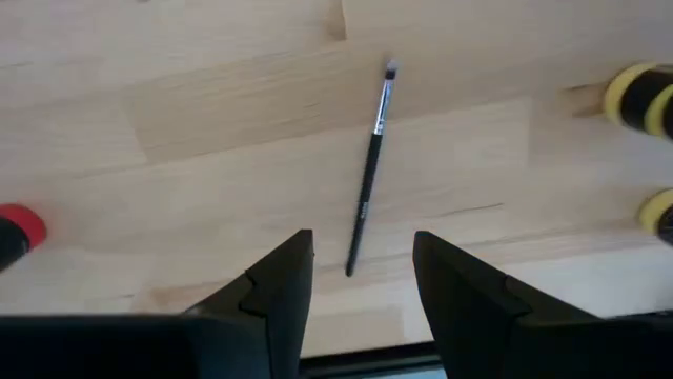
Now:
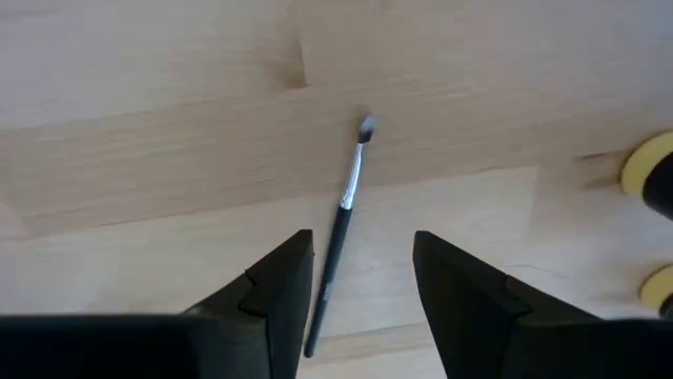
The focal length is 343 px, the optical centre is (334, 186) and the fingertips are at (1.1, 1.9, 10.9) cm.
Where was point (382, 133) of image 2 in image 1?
[404, 73]
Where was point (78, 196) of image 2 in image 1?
[181, 131]
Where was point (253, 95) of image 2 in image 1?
[307, 47]
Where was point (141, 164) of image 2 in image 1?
[225, 105]
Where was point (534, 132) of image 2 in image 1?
[524, 68]
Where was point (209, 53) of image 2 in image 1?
[277, 17]
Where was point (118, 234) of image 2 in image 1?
[206, 162]
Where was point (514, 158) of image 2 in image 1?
[510, 92]
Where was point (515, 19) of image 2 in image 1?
out of view
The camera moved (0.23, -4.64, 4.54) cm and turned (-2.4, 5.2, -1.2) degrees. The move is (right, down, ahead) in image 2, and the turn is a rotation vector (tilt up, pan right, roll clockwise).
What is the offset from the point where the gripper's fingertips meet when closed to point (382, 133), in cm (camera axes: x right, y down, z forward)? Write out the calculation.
Same point in image 1: (404, 73)
Lens distortion: small
Corrected for the turn = (404, 73) rotated by (2.4, -5.2, 1.2) degrees = (375, 60)
Disparity in y = 60 − 133 = -73 px
Pixels from centre = 60 − 186 = -126 px
Depth = (focal length × move down − pixels from centre × move ahead) ÷ disparity = (343 × (-4.64) − (-126) × 4.54) ÷ (-73) = (-1591.52 − (-572.04)) ÷ (-73) = -1019.48 ÷ (-73) = 14.0 cm
Right of the camera = (x − centre x) × depth ÷ focal length = (382 − 334) × 14.0 ÷ 343 = 2.0 cm
Down from the camera = (y − centre y) × depth ÷ focal length = (133 − 186) × 14.0 ÷ 343 = -2.2 cm
Offset = (right, down, depth) − fingertips = (2.0, -2.2, 14.0) − (1.1, 1.9, 10.9) = (0.9, -4.1, 3.1) cm
Between the fingers? no
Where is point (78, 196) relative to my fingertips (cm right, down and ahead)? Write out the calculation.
Same point in image 1: (181, 131)
Lens distortion: small
Corrected for the turn = (181, 131) rotated by (2.4, -5.2, 1.2) degrees = (142, 109)
Disparity in y = 109 − 196 = -87 px
Pixels from centre = 109 − 186 = -77 px
Depth = (focal length × move down − pixels from centre × move ahead) ÷ disparity = (343 × (-4.64) − (-77) × 4.54) ÷ (-87) = (-1591.52 − (-349.58)) ÷ (-87) = -1241.94 ÷ (-87) = 14.3 cm
Right of the camera = (x − centre x) × depth ÷ focal length = (78 − 334) × 14.3 ÷ 343 = -10.7 cm
Down from the camera = (y − centre y) × depth ÷ focal length = (196 − 186) × 14.3 ÷ 343 = 0.4 cm
Offset = (right, down, depth) − fingertips = (-10.7, 0.4, 14.3) − (1.1, 1.9, 10.9) = (-11.8, -1.5, 3.4) cm
Between the fingers? no
